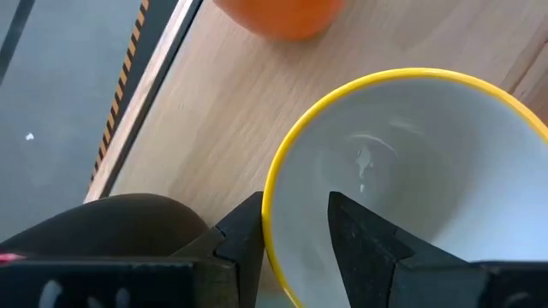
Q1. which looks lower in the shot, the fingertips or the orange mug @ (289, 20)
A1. The fingertips.

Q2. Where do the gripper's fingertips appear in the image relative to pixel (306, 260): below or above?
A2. Above.

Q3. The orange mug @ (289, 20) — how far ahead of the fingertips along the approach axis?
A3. Roughly 49 mm.

